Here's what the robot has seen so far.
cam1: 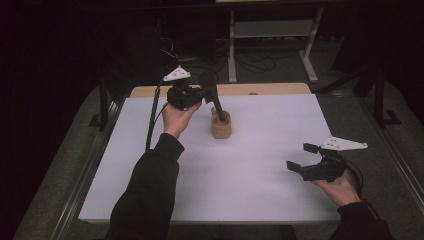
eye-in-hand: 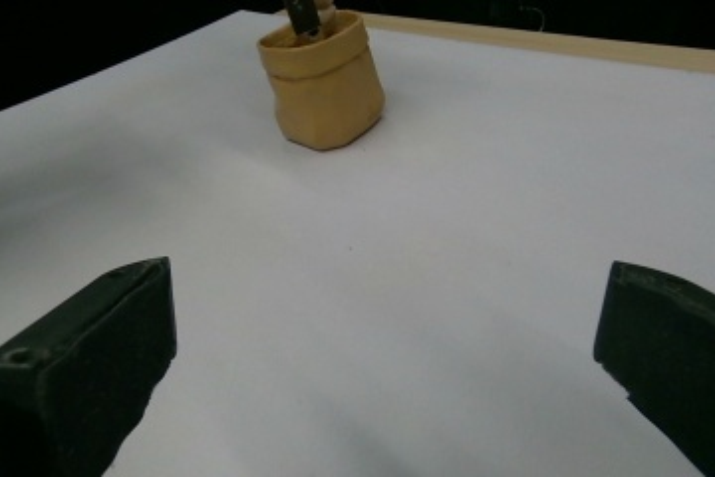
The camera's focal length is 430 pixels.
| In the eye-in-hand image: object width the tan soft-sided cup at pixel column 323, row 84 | 0.075 m |
